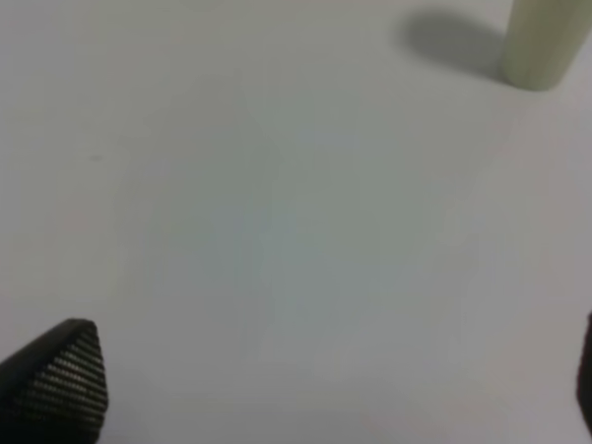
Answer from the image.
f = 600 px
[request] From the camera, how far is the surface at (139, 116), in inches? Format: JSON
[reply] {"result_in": 15.7}
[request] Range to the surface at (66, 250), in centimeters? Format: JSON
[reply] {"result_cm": 32.8}
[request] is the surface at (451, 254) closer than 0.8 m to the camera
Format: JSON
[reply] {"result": true}
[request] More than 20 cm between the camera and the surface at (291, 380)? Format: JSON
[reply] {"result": true}
